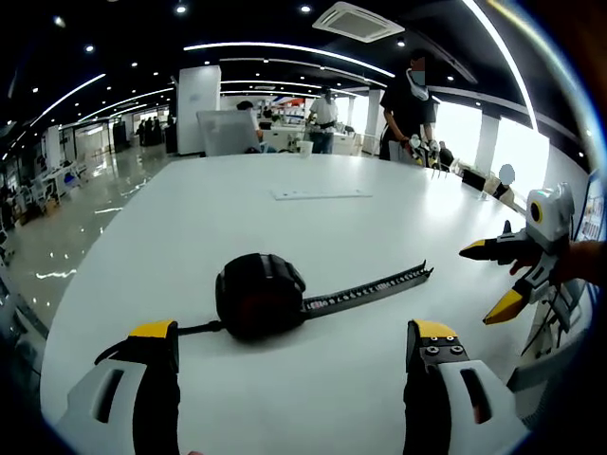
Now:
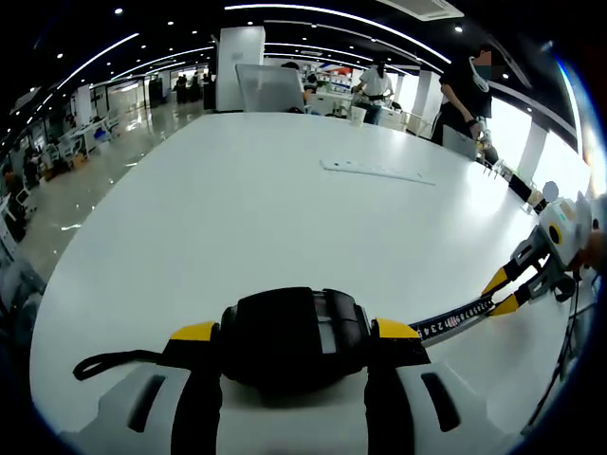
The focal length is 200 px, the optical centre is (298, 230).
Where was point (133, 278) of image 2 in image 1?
[139, 288]
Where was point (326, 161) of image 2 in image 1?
[277, 193]
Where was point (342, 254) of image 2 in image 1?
[288, 255]
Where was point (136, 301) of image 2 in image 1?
[144, 303]
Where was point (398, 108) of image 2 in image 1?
[351, 131]
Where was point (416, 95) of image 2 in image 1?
[368, 115]
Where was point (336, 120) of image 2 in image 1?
[286, 156]
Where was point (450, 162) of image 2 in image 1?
[395, 174]
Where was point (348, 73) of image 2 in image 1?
[301, 103]
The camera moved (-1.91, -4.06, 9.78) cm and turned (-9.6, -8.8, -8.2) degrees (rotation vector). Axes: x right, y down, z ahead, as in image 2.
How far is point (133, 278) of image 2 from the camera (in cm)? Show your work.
Match in image 1: (139, 288)
Lens distortion: too large to triangulate
Depth: about 16.7 cm
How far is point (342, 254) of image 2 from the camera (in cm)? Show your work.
Match in image 1: (288, 255)
Lens distortion: small
Without the rotation = (288, 255) rotated by (9.6, 8.8, 8.2) degrees = (318, 222)
Shift in y = 222 - 254 = -32 px
Pixels from centre = 222 - 230 = -8 px
Depth = (focal length * move down - pixels from centre * move ahead) / shift = (200 * (-4.06) - (-8) * 9.78) / (-32) = (-812 - (-78.24)) / (-32) = -733.76 / (-32) = 22.9 cm
